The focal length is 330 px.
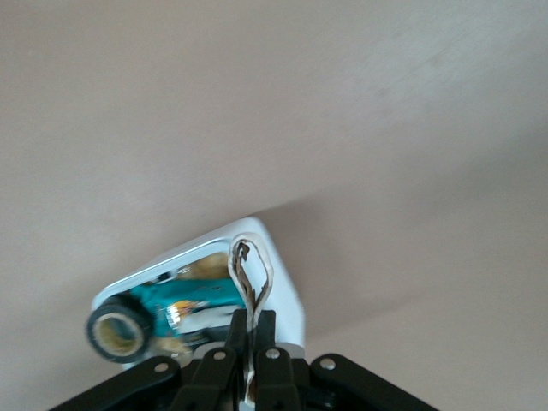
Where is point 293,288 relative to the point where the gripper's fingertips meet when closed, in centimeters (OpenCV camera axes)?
(3.1, 3.7, 22.5)

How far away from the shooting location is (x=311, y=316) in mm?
394

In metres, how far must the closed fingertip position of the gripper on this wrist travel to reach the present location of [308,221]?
0.219

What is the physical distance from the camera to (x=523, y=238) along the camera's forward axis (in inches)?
13.74

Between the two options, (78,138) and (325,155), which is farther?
(78,138)

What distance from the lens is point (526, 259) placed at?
0.353 m

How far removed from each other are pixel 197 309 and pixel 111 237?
0.190m

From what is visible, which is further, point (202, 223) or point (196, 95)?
point (202, 223)

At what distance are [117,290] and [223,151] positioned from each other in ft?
0.581

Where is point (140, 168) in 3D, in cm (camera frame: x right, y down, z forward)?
(-15.8, -4.5, 38.5)

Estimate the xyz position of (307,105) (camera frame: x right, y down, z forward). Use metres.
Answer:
(0.033, -0.107, 0.350)

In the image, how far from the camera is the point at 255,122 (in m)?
0.360

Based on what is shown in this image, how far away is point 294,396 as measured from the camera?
88mm

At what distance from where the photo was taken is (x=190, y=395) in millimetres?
89

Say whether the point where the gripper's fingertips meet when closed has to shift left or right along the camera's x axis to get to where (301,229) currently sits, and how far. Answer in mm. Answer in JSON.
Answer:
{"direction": "right", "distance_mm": 40}

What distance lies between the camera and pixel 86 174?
39.5 cm

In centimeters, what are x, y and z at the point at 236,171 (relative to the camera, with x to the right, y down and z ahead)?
(-4.4, -3.9, 37.2)

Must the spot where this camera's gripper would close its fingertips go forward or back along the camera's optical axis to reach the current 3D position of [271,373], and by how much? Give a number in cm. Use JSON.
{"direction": "back", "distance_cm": 5.9}

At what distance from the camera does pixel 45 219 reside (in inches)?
16.24

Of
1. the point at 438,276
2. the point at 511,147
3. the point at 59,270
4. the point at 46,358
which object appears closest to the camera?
the point at 511,147

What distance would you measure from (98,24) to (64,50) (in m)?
0.050

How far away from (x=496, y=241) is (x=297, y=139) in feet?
0.787

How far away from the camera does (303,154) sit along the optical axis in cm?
36.0

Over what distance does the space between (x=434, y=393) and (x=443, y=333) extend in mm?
80

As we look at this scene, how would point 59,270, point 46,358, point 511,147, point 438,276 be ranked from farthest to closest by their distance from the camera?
point 46,358 → point 59,270 → point 438,276 → point 511,147

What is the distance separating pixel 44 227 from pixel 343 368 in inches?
17.37

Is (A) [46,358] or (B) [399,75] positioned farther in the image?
(A) [46,358]
